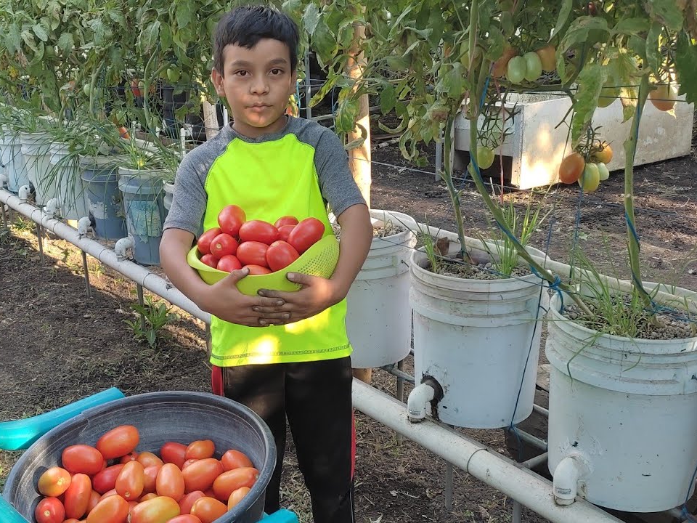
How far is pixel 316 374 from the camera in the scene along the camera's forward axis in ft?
5.30

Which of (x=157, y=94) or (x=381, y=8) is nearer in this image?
(x=381, y=8)

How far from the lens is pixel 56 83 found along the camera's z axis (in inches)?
140

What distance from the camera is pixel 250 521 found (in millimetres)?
1086

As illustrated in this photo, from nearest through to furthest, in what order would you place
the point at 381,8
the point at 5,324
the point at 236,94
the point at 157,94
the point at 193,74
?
the point at 236,94, the point at 381,8, the point at 193,74, the point at 5,324, the point at 157,94

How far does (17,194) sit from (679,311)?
3.47 metres

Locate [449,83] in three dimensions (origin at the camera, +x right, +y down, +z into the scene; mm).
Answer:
(195, -343, 1496)

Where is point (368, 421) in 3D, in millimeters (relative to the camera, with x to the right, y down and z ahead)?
(68, 553, 2667)

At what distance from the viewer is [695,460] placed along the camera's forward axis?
5.29 feet

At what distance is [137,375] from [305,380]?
61.9 inches

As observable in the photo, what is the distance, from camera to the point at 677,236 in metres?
4.38

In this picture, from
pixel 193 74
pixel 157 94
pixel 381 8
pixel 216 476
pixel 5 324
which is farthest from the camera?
pixel 157 94

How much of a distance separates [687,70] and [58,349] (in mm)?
2784

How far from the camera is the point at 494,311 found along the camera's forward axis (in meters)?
1.85

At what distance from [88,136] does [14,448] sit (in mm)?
2196

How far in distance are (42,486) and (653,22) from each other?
3.79 ft

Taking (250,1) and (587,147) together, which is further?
(250,1)

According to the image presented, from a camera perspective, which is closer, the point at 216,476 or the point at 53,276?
the point at 216,476

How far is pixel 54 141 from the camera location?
3.39 metres

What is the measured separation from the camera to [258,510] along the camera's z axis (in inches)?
43.4

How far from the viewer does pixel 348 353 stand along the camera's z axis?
1641 mm

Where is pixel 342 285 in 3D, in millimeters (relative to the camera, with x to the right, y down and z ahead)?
(-12, 45, 1422)

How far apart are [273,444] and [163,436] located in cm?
28
